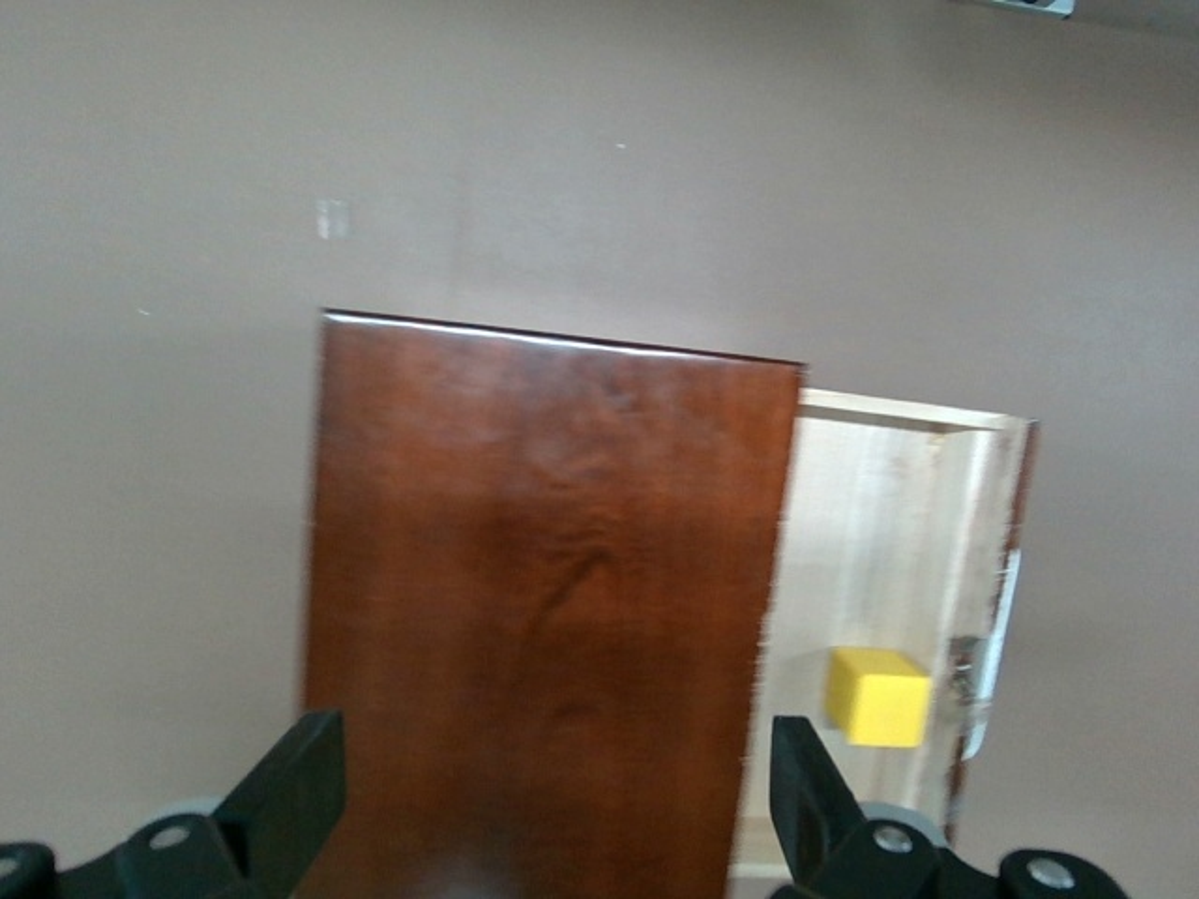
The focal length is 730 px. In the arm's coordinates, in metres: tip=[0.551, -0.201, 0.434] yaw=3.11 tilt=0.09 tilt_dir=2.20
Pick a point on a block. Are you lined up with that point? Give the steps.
Block: at (875, 692)
Where the gripper would land: (561, 504)
Offset right in the image ≈ 0.200 m
Offset up in the image ≈ -0.143 m
Image right, in the arm's axes = (cos(yaw), sin(yaw)) = (cos(3.11), sin(3.11)) = (-1.000, 0.032)
Image up, in the arm's axes = (-sin(yaw), cos(yaw)) = (-0.032, -1.000)
Move = offset right × image right + offset up × image up = 0.200 × (-1.000, 0.032) + (-0.143) × (-0.032, -1.000) = (-0.195, 0.149) m
Target = tip + move = (0.551, -0.201) + (-0.195, 0.149) = (0.356, -0.052) m
Distance to move = √((-0.195)² + 0.149²) = 0.245 m
Lined up (within 0.02 m)? 0.245 ≥ 0.02, so no
